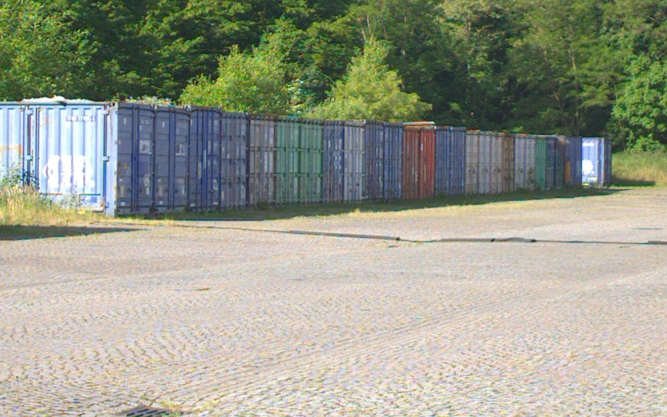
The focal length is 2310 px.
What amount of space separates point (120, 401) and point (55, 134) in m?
36.9

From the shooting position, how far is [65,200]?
51.5 metres

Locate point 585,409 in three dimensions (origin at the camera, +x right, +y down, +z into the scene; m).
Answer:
(1.58, 1.25, 14.54)

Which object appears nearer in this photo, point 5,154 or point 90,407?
point 90,407

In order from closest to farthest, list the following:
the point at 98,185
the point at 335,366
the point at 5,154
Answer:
the point at 335,366
the point at 5,154
the point at 98,185

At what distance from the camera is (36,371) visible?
54.7 feet

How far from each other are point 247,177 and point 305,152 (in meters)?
5.23

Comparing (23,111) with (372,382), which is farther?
(23,111)

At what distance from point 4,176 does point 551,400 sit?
30138 millimetres

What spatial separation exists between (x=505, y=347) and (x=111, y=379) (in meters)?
4.68

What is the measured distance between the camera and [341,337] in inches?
812

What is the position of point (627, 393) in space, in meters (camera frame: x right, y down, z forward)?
(1.95, 1.22, 15.44)

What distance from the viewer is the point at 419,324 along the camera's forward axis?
22441 millimetres

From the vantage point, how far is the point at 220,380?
16780 mm

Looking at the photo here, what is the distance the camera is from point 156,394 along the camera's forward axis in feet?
51.7

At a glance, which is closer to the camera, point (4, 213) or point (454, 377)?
point (454, 377)

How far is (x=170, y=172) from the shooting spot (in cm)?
5339

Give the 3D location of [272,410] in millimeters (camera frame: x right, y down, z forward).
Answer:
(-391, 1281, 14790)

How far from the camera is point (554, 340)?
20.4 m

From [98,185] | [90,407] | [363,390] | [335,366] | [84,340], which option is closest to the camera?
[90,407]

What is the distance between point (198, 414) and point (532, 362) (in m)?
3.84

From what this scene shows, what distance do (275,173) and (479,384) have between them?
148 feet

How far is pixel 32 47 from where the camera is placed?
61.8m
